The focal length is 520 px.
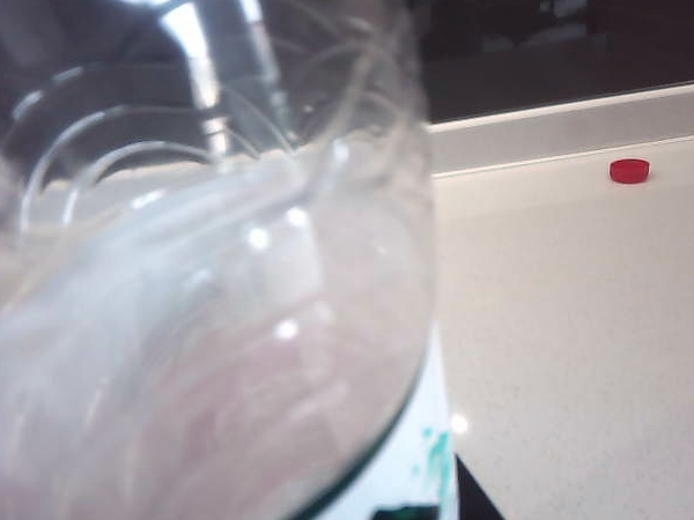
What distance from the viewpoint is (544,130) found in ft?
1.82

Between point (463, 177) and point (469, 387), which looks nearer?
point (469, 387)

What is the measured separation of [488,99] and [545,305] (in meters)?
0.29

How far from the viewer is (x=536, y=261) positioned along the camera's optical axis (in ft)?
1.31

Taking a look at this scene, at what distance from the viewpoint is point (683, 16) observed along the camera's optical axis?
0.52 m

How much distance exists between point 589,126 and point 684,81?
0.360 feet

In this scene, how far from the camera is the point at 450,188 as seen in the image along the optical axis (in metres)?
0.56

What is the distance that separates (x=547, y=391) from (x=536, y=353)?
0.03m

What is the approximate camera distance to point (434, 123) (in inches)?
22.45

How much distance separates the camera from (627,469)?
232 mm

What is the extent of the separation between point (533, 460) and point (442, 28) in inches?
16.93

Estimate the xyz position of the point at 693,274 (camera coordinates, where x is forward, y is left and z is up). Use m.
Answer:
(0.352, -0.235, -0.010)

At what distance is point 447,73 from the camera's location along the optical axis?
545 mm

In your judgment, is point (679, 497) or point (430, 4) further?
point (430, 4)

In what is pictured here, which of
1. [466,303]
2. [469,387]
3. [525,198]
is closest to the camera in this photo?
[469,387]

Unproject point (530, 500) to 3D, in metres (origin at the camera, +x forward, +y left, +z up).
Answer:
(0.227, -0.079, -0.104)

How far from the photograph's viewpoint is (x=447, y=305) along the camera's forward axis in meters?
0.37

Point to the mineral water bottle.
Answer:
(206, 313)
